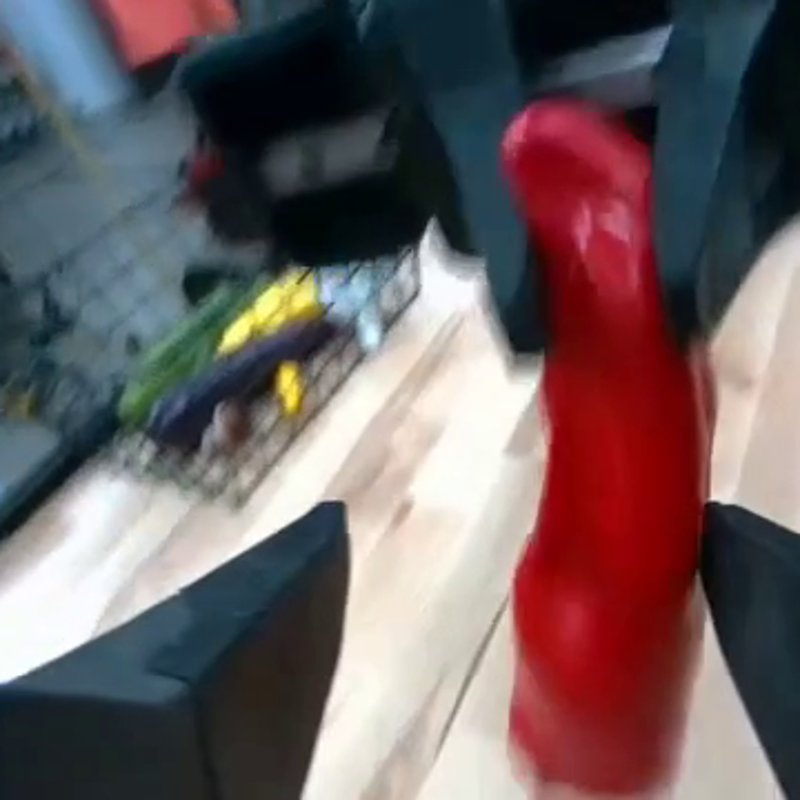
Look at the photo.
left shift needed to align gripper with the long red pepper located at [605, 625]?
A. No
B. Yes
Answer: A
